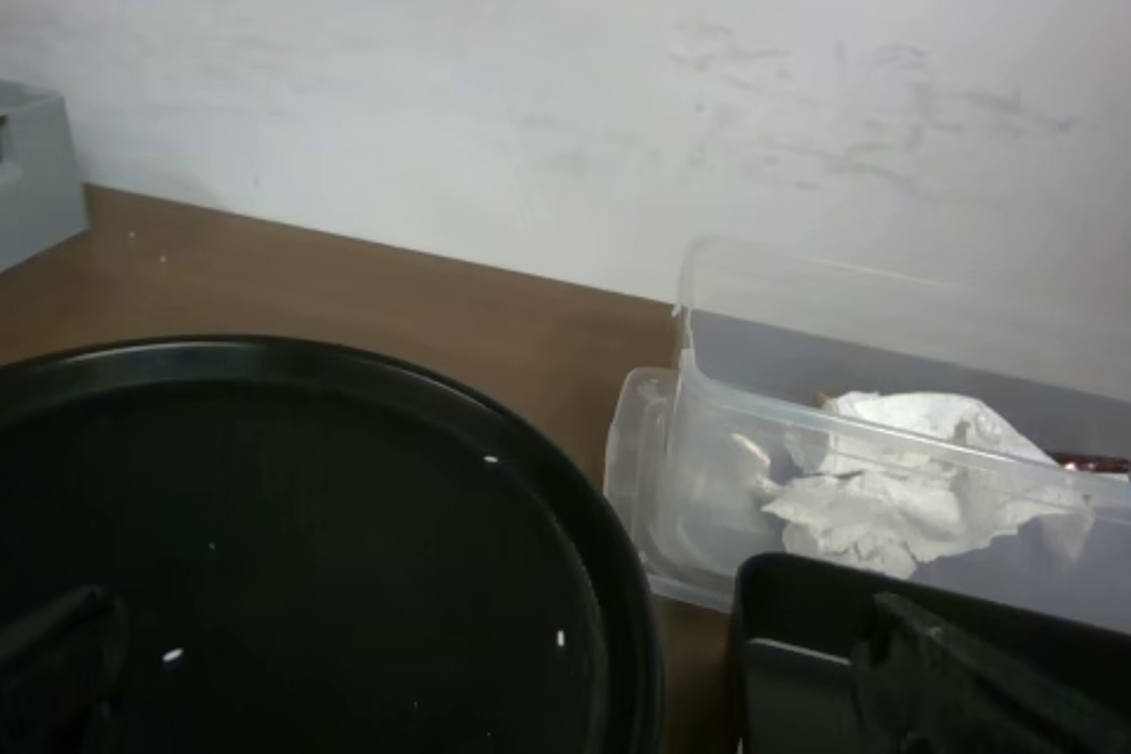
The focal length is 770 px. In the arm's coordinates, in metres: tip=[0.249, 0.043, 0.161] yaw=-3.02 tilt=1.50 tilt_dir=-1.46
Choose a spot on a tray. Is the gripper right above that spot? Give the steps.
Tray: at (163, 564)
Going straight down, the gripper lands: below the image
Offset right in the image ≈ -0.115 m
Offset up in the image ≈ 0.166 m
Image right, in the arm's axes = (cos(yaw), sin(yaw)) = (cos(-3.02), sin(-3.02)) = (-0.993, -0.121)
Image up, in the arm's axes = (-sin(yaw), cos(yaw)) = (0.121, -0.993)
Move = offset right × image right + offset up × image up = -0.115 × (-0.993, -0.121) + 0.166 × (0.121, -0.993) = (0.134, -0.151) m
Goal = tip + move = (0.249, 0.043) + (0.134, -0.151) = (0.383, -0.108) m
Distance to move = √(0.134² + (-0.151)²) = 0.202 m
Lined up (within 0.02 m)? 0.202 ≥ 0.02, so no
